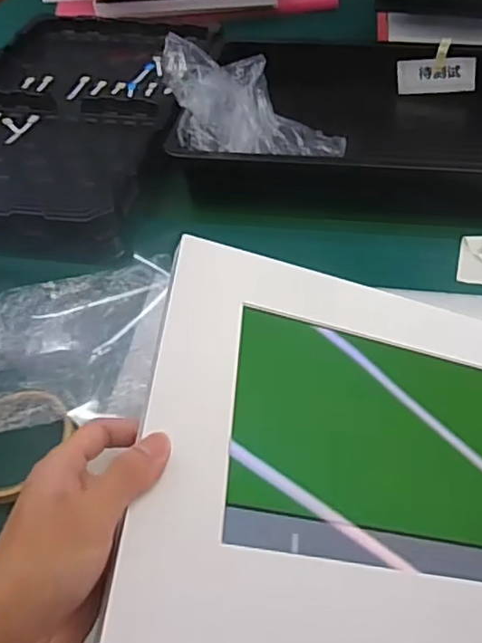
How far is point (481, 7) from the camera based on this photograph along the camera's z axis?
28.93 inches

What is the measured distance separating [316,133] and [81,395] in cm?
42.1

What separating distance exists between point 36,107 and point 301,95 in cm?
35.2

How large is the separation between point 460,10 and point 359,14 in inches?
11.38

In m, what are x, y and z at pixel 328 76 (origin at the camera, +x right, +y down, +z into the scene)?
(0.122, -0.344, 0.810)

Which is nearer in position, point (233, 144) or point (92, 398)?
point (92, 398)

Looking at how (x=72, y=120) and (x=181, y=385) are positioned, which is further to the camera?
(x=72, y=120)

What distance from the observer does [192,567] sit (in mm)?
324

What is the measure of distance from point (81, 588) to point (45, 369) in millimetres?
285

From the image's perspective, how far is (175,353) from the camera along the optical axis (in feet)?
1.266

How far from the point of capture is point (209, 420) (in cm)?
36.7

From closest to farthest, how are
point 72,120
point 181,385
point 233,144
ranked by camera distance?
point 181,385 → point 233,144 → point 72,120

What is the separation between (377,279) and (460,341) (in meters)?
0.163

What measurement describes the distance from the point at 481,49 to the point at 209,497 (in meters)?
0.682

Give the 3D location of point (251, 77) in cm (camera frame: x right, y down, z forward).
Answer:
(1.2, -28.7, 68.6)

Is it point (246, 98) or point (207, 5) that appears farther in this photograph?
point (207, 5)

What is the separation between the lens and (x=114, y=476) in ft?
1.056

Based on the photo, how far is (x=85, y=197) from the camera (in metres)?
0.645

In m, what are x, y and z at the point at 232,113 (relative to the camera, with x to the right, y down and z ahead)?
(-0.009, -0.244, 0.692)

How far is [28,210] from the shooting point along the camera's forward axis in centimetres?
62.4

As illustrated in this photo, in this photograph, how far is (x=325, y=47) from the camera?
78.8 centimetres

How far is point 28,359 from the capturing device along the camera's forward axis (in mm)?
575

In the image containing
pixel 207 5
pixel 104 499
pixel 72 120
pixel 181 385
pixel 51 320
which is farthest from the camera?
pixel 207 5
